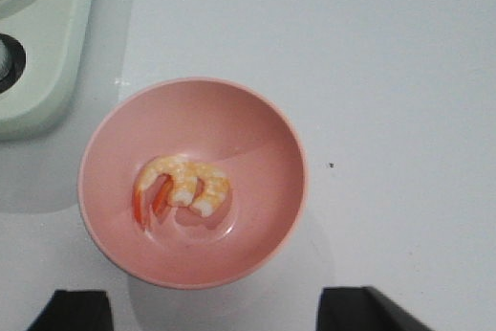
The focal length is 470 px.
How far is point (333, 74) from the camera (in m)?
0.364
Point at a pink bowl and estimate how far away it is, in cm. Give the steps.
Position in the image: (212, 121)
Opposite edges: (100, 124), (284, 241)
Size in the image = sqrt((284 - 100)^2 + (241 - 124)^2) = 218 px
True size: about 13.3 cm
Distance = focal length * true size / size in the image = 470 * 13.3 / 218 = 28.7 cm
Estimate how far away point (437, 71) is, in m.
0.360
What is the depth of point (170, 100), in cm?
30.7
